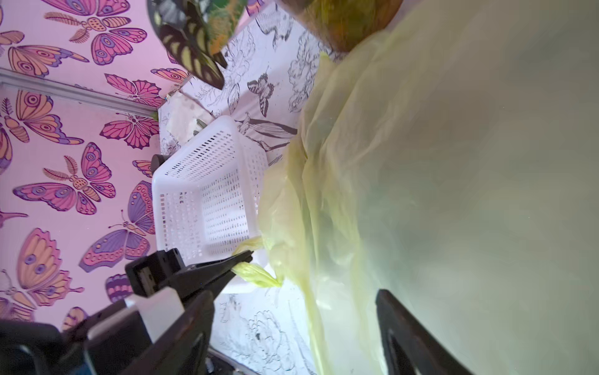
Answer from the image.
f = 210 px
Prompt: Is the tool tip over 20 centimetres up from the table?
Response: yes

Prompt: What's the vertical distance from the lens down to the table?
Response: 31.1 centimetres

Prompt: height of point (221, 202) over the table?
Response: 0.0 centimetres

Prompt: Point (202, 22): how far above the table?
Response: 21.0 centimetres

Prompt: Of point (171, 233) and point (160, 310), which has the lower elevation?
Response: point (171, 233)

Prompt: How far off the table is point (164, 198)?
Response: 7.9 centimetres

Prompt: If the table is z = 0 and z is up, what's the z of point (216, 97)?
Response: 0.0 centimetres

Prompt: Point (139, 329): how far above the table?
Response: 27.0 centimetres

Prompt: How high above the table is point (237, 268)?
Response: 17.0 centimetres

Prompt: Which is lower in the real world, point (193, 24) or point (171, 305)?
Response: point (193, 24)

